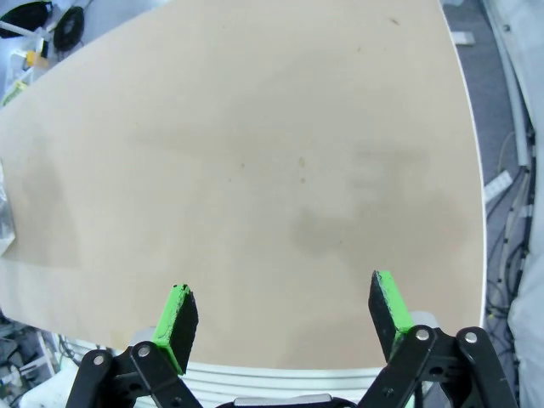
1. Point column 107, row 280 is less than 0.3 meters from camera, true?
No.
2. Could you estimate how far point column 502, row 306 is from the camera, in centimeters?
111.3 centimeters.
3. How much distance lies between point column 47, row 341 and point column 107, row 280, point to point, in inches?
97.0 inches.
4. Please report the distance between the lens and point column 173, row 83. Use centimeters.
41.8 centimeters.
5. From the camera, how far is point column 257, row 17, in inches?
14.8 inches.
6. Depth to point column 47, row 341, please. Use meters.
1.985 meters.
